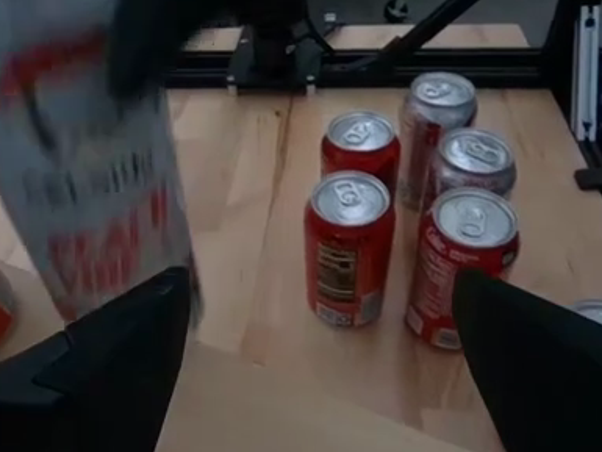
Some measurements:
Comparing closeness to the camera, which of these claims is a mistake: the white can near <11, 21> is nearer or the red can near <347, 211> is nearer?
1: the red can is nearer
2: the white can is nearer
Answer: 1: the red can is nearer
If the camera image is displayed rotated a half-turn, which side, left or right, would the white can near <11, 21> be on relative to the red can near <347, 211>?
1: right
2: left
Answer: 1: right
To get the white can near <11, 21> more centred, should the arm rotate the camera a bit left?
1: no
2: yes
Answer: 2: yes
